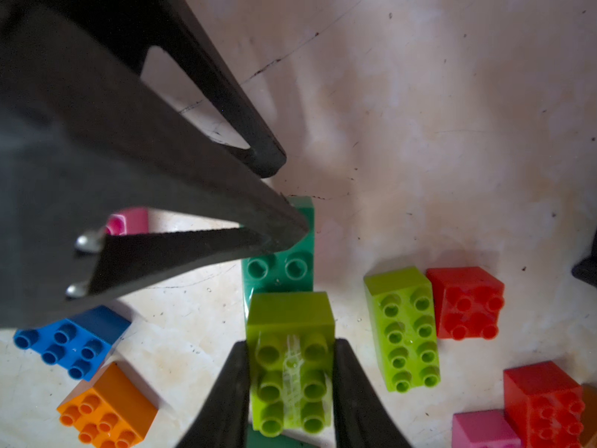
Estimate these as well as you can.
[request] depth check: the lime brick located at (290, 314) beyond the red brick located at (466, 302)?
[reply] nope
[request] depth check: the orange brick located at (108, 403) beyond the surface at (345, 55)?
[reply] yep
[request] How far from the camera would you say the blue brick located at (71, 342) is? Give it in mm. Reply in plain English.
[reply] The camera sees the blue brick located at (71, 342) at a depth of 139 mm.
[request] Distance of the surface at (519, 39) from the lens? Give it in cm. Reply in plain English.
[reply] The range from the camera to the surface at (519, 39) is 12.4 cm.
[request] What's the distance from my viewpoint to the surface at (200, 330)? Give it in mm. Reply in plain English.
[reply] The surface at (200, 330) is at a depth of 162 mm.
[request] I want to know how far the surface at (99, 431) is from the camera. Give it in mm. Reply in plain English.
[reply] The estimated depth of the surface at (99, 431) from the camera is 158 mm.
